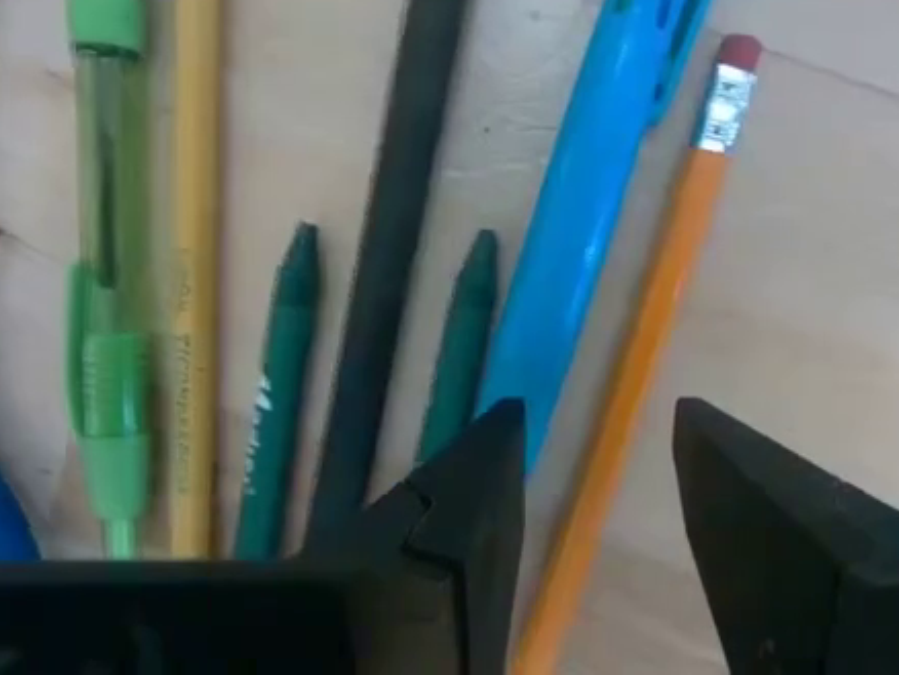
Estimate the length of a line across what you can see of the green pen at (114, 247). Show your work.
Physical size: about 1.3 cm
Edges: (81, 247), (146, 247)
Size in pixels = 146 - 81 = 65 px
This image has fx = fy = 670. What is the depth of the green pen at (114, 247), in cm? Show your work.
Depth = focal length * physical size / size in pixels = 670 * 1.3 / 65 = 13.4 cm
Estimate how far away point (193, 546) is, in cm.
13.1
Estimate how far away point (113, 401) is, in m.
0.124
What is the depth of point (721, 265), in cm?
12.3
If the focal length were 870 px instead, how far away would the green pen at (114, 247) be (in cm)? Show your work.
Depth = focal length * physical size / size in pixels = 870 * 1.3 / 65 = 17.4 cm
